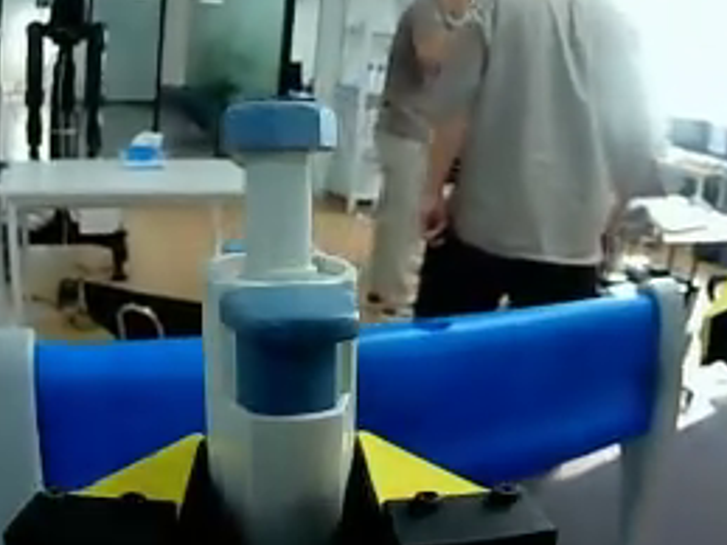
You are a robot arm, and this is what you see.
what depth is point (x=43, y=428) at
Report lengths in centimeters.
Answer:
14.8 cm or so.
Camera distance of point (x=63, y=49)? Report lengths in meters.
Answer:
Its depth is about 2.473 m.
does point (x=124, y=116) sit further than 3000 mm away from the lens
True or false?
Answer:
true
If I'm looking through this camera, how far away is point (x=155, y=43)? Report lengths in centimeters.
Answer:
510.8 cm, roughly.
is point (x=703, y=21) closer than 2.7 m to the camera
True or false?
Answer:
false
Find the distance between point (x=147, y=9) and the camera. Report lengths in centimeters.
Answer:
494.8 cm or so.
